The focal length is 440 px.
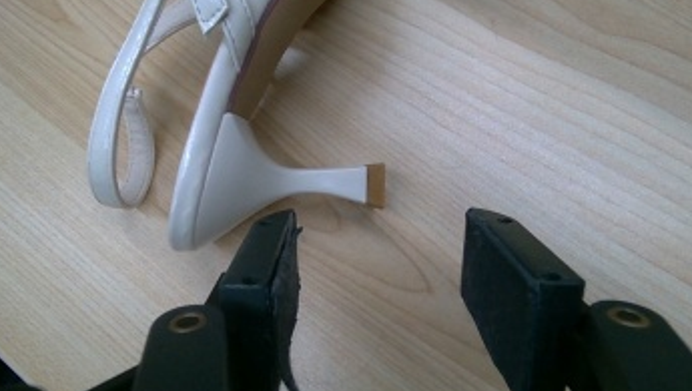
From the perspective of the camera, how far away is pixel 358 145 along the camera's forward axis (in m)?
0.173

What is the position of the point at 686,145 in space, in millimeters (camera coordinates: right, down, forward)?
(127, -19, 161)

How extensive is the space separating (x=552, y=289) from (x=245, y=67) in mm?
102

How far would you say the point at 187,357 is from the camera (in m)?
0.060

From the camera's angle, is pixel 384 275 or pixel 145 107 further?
pixel 145 107

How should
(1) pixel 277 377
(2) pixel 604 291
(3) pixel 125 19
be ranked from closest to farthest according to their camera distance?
(1) pixel 277 377 → (2) pixel 604 291 → (3) pixel 125 19

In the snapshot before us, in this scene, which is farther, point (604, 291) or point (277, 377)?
point (604, 291)

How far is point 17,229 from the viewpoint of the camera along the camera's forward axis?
0.178 metres

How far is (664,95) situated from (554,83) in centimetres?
4.1

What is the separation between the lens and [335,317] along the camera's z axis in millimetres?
159

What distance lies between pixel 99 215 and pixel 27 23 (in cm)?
9.9

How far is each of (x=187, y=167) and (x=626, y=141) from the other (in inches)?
6.15

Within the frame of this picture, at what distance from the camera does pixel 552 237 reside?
15.9cm

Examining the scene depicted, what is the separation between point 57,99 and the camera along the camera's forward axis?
0.189 meters

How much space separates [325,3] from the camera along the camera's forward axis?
18.7 centimetres

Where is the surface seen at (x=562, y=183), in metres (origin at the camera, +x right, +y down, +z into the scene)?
(0.081, -0.004, 0.162)

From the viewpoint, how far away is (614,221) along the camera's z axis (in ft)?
0.518

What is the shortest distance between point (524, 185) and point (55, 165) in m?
0.190

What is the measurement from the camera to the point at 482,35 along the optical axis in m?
0.178

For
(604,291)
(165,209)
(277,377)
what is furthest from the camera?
(165,209)

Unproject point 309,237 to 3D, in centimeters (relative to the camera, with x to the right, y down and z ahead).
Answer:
(-1.4, 1.6, 16.6)

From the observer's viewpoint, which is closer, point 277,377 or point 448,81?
point 277,377

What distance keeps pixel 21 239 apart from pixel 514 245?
190mm
